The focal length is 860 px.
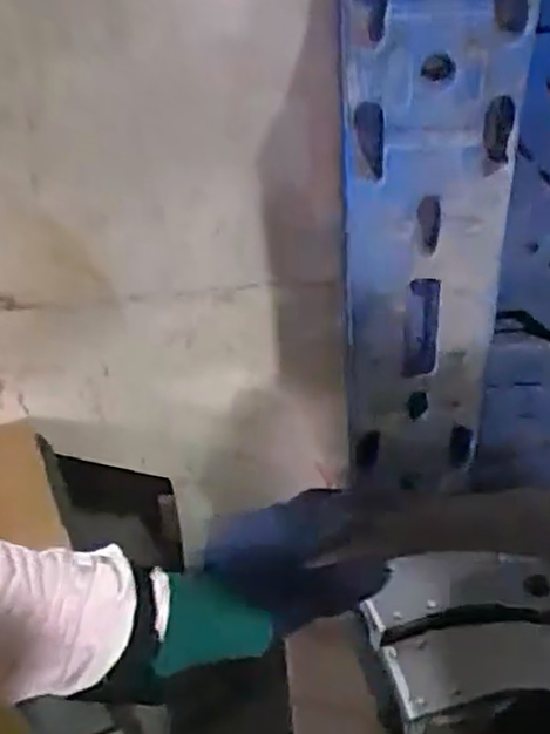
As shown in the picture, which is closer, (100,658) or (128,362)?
(100,658)

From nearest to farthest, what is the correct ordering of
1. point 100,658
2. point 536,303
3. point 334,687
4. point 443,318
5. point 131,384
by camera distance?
1. point 100,658
2. point 334,687
3. point 443,318
4. point 536,303
5. point 131,384

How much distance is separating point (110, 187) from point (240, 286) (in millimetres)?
194

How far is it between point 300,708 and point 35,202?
575mm

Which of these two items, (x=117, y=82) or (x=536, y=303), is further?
(x=536, y=303)

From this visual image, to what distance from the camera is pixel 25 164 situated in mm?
897

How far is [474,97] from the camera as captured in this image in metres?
0.687

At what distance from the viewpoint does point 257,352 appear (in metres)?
1.085

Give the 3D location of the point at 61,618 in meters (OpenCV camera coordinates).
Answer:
(-0.119, 0.141, 0.486)

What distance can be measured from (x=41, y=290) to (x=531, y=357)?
22.87 inches

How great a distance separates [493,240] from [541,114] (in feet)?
0.427

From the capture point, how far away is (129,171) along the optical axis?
91.9 cm

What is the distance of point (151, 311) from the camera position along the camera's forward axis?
1018 millimetres

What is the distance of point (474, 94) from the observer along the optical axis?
685 millimetres

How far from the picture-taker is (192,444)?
117.9cm

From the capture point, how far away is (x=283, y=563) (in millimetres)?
564

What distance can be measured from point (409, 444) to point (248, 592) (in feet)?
1.531

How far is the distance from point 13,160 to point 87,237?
105 millimetres

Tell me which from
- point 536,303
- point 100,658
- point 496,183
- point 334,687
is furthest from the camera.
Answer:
point 536,303

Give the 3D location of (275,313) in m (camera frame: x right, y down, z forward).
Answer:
(0.001, -0.065, 1.074)

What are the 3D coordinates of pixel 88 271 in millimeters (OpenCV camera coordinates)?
(-203, -104, 981)

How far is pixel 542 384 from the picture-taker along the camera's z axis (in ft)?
3.501

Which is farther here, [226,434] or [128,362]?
[226,434]
